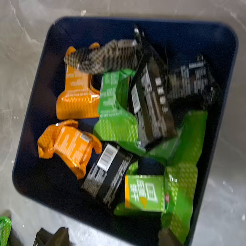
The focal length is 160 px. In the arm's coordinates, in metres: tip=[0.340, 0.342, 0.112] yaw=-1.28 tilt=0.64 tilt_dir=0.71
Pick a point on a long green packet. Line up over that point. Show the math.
Long green packet: at (184, 178)
Spot straight below the gripper: (133, 205)
Offset right in the image ≈ 0.050 m
Offset up in the image ≈ 0.027 m
Image right, in the arm's axes = (cos(yaw), sin(yaw)) = (cos(-1.28), sin(-1.28)) = (0.287, -0.958)
Image up, in the arm's axes = (-sin(yaw), cos(yaw)) = (0.958, 0.287)
Move = offset right · image right + offset up · image up = 0.050 · (0.287, -0.958) + 0.027 · (0.958, 0.287) = (0.040, -0.040) m
Goal = tip + move = (0.340, 0.342) + (0.040, -0.040) = (0.380, 0.302) m
Length of the move = √(0.040² + (-0.040)²) = 0.057 m
Lined up before moving (within 0.02 m)? 0.057 ≥ 0.02, so no
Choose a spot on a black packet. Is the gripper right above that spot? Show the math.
Black packet: at (107, 176)
Spot straight below the gripper: (133, 205)
Offset right in the image ≈ -0.031 m
Offset up in the image ≈ 0.026 m
Image right, in the arm's axes = (cos(yaw), sin(yaw)) = (cos(-1.28), sin(-1.28)) = (0.287, -0.958)
Image up, in the arm's axes = (-sin(yaw), cos(yaw)) = (0.958, 0.287)
Move = offset right · image right + offset up · image up = -0.031 · (0.287, -0.958) + 0.026 · (0.958, 0.287) = (0.016, 0.037) m
Goal = tip + move = (0.340, 0.342) + (0.016, 0.037) = (0.356, 0.379) m
Length of the move = √(0.016² + 0.037²) = 0.040 m
Lined up (within 0.02 m)? 0.040 ≥ 0.02, so no
